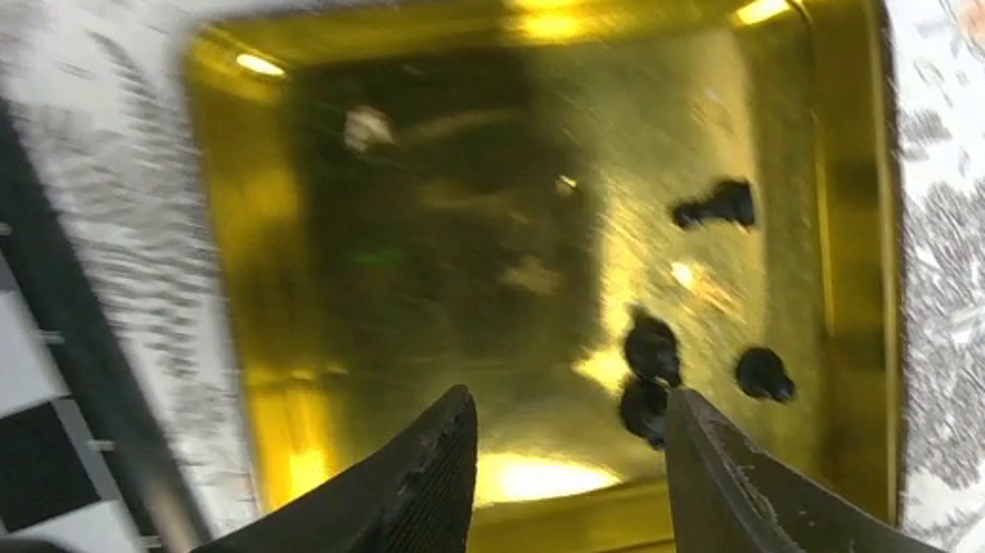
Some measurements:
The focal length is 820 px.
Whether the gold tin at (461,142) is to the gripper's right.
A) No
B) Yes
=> A
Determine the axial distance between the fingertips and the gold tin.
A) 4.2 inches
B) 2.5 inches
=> A
